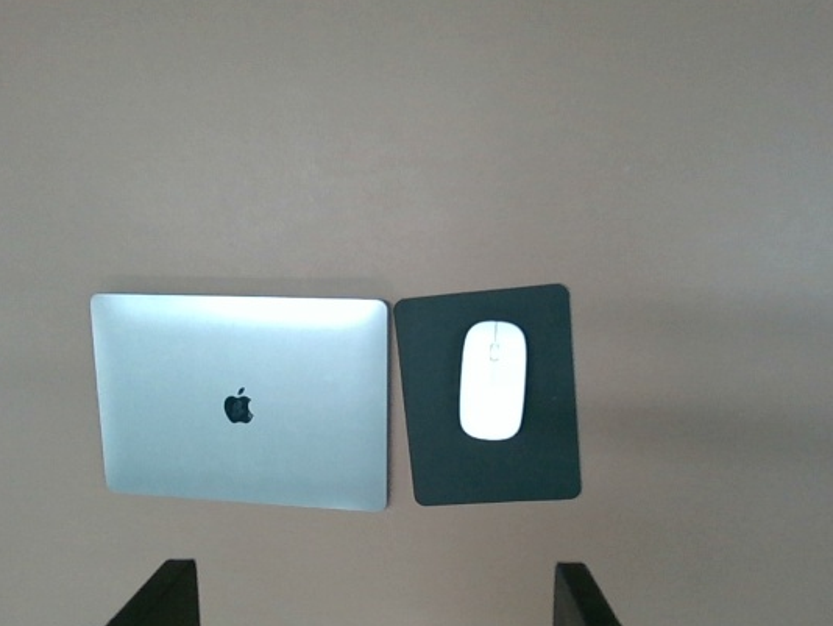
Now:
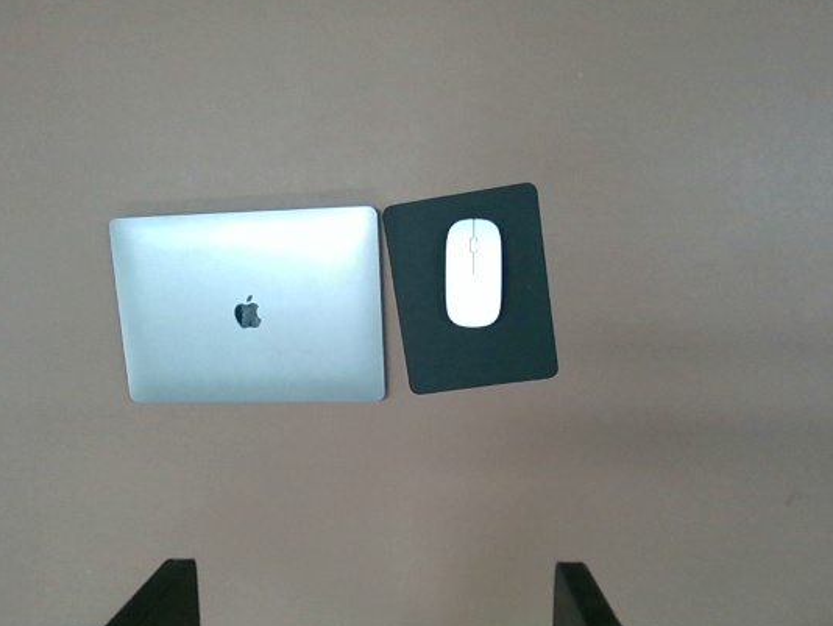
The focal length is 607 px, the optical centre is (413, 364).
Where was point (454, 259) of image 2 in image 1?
[471, 366]
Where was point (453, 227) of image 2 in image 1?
[472, 328]
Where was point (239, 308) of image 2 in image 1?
[229, 400]
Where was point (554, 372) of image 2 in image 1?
[576, 493]
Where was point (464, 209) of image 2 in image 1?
[485, 310]
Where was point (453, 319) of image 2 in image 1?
[466, 429]
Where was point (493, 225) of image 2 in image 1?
[518, 330]
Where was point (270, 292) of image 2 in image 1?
[264, 386]
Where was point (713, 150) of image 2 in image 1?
[774, 262]
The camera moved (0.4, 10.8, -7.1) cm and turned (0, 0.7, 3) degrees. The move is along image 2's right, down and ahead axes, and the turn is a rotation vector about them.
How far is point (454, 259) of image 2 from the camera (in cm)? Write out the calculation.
Match in image 1: (471, 366)
Lens distortion: small
With the camera's turn undone = (471, 366) rotated by (0, -0.7, -3) degrees = (464, 363)
Disparity in y = 363 - 259 = 104 px
Pixels from centre = 363 - 364 = -1 px
Depth = (focal length · move down - pixels from centre · move ahead) / disparity = (607 · 10.8 - (-1) · (-7.1)) / 104 = (6555.6 - 7.1) / 104 = 6548.5 / 104 = 63.0 cm
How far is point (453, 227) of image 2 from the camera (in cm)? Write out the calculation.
Match in image 1: (472, 328)
Lens distortion: small
With the camera's turn undone = (472, 328) rotated by (0, -0.7, -3) degrees = (463, 325)
Disparity in y = 325 - 227 = 98 px
Pixels from centre = 325 - 364 = -39 px
Depth = (focal length · move down - pixels from centre · move ahead) / disparity = (607 · 10.8 - (-39) · (-7.1)) / 98 = (6555.6 - 276.9) / 98 = 6278.7 / 98 = 64.1 cm
